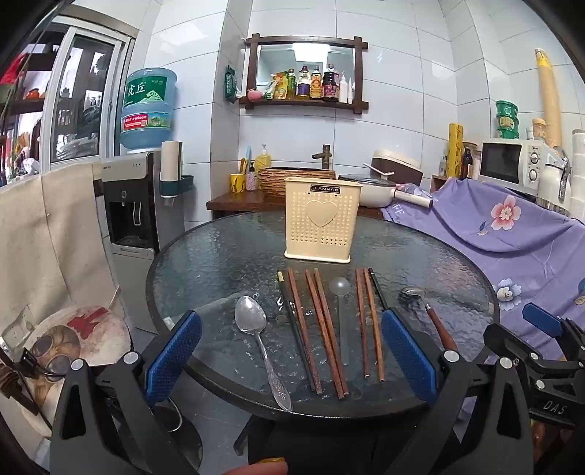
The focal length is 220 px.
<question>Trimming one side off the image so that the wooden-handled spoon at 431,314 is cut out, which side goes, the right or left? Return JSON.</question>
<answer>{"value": "right"}</answer>
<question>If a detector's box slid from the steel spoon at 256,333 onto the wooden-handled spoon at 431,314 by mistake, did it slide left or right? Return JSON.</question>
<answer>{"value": "right"}</answer>
